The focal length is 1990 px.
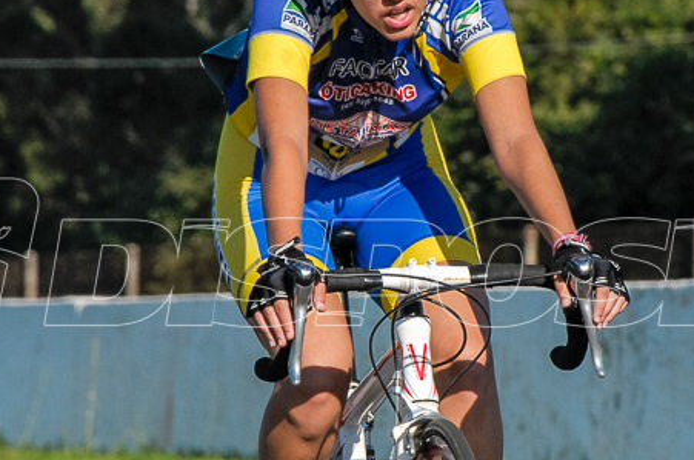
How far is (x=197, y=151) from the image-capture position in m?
43.4

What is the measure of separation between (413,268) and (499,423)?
0.48 metres

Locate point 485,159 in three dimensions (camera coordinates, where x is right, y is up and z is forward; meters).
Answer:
(2.53, 1.29, 36.35)

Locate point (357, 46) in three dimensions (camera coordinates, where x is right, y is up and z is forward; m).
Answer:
(0.03, 0.45, 4.93)

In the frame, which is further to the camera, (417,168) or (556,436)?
(556,436)

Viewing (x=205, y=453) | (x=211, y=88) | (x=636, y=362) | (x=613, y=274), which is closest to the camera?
(x=613, y=274)

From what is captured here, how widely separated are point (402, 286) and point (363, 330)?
11.5 m

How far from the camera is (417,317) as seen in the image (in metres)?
4.40

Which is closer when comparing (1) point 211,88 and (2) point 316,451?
(2) point 316,451

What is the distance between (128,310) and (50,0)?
28188 millimetres

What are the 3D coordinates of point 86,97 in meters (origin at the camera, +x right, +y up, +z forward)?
(-5.90, 3.01, 45.62)

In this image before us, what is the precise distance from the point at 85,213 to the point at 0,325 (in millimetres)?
25968

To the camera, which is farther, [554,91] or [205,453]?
[554,91]

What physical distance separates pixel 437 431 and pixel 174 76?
40.2m

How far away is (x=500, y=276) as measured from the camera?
4240 mm

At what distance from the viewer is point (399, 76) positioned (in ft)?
16.2

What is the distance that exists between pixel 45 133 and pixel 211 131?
17.2 ft

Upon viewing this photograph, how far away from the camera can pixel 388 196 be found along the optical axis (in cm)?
500

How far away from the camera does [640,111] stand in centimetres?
3505

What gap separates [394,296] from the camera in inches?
185

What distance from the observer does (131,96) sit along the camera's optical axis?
4507 cm

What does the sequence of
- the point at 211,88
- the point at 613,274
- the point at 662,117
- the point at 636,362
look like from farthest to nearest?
the point at 211,88 > the point at 662,117 > the point at 636,362 > the point at 613,274

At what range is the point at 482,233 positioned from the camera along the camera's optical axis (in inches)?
1078
